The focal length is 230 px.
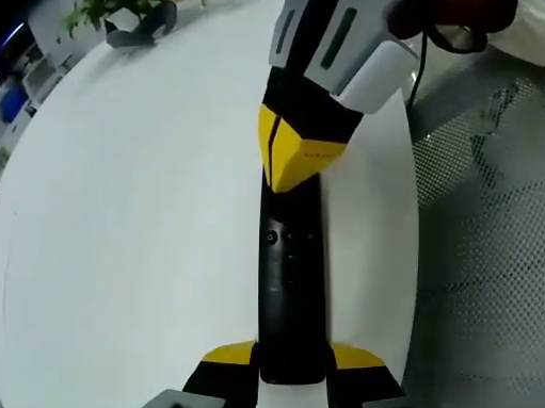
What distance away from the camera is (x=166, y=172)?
178 mm

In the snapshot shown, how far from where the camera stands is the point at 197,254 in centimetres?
14.6

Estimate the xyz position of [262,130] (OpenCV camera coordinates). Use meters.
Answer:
(-0.006, -0.041, 0.120)

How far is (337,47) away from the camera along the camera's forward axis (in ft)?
0.212

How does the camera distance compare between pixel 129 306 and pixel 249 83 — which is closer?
pixel 129 306

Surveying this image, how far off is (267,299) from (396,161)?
0.146 metres

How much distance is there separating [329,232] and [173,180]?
12.9cm

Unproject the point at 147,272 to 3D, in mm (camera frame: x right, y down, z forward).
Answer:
(-94, 47, 143)

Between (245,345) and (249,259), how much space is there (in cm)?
5.7

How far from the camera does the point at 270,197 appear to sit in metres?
0.144

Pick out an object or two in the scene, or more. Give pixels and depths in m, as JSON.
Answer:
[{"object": "black remote", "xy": [289, 288], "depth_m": 0.122}, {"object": "wide white worktop", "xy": [134, 235], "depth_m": 0.156}]

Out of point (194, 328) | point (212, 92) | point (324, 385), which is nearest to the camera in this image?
point (324, 385)

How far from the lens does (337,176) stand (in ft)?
0.531

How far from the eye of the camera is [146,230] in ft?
0.515

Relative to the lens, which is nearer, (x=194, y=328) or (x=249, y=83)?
(x=194, y=328)

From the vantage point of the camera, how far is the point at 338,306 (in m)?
0.125

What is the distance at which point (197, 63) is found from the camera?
10.03 inches

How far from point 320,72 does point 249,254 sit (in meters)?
0.113
